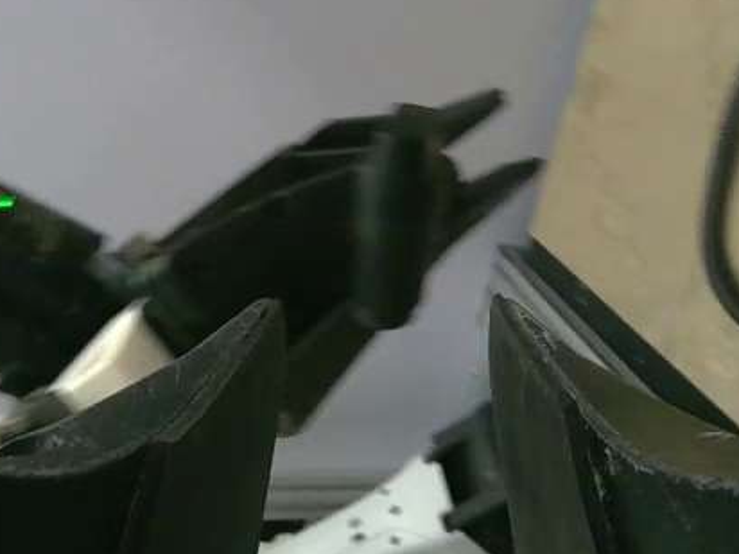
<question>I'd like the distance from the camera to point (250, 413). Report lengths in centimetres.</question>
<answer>around 11.6 cm</answer>
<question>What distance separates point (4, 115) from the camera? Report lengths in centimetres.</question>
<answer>around 57.1 cm</answer>
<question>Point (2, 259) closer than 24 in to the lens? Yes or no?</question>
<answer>yes</answer>
